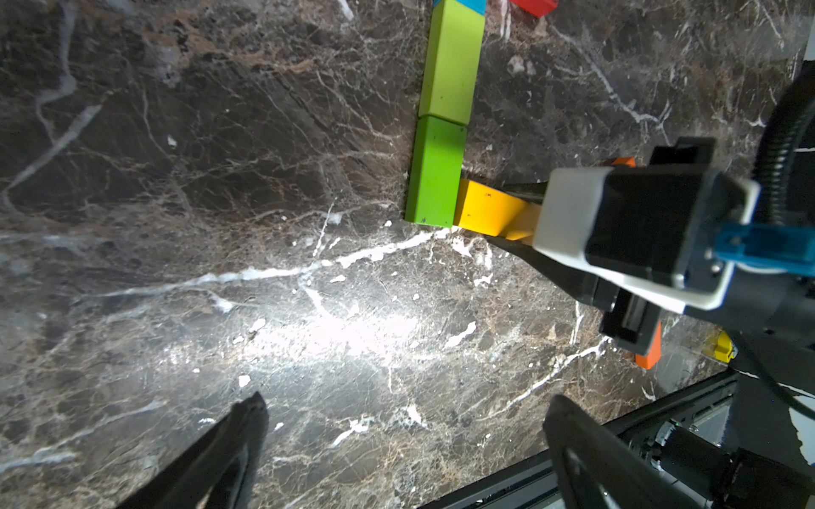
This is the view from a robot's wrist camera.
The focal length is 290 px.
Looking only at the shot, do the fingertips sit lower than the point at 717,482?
No.
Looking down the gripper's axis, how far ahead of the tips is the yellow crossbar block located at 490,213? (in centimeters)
12.5 centimeters along the approach axis.
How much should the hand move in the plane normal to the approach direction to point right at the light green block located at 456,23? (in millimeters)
The in-plane displacement from the gripper axis to the light green block located at 456,23 amounts to 33 millimeters to the right and 122 millimeters up.
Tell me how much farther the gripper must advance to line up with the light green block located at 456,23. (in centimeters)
Still 14.4 centimeters.
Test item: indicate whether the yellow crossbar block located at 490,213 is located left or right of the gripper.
Easy: right.
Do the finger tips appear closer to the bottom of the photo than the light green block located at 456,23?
Yes.
